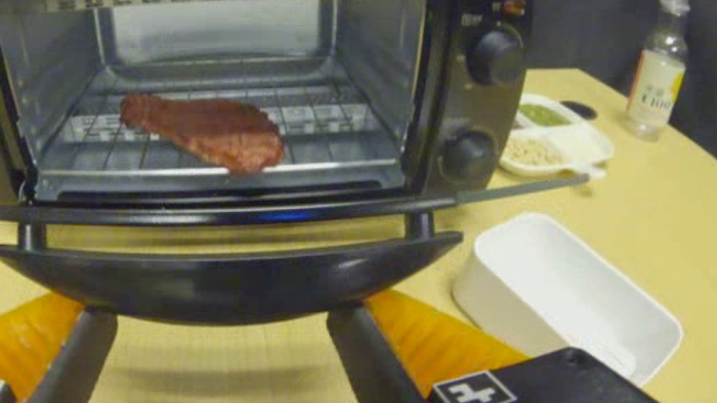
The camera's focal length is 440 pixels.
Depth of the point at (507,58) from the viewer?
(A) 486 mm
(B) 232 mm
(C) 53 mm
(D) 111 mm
B

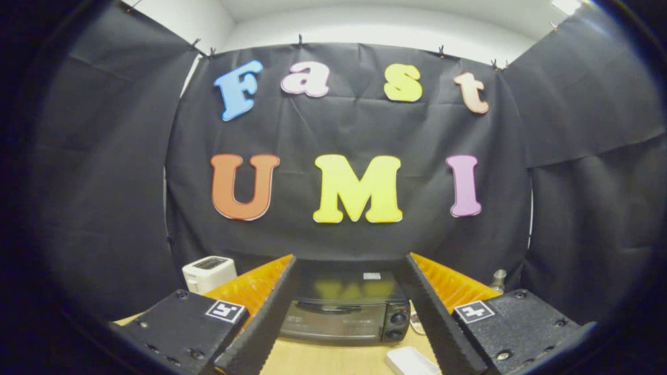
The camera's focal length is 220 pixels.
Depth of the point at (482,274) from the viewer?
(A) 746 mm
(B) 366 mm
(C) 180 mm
A

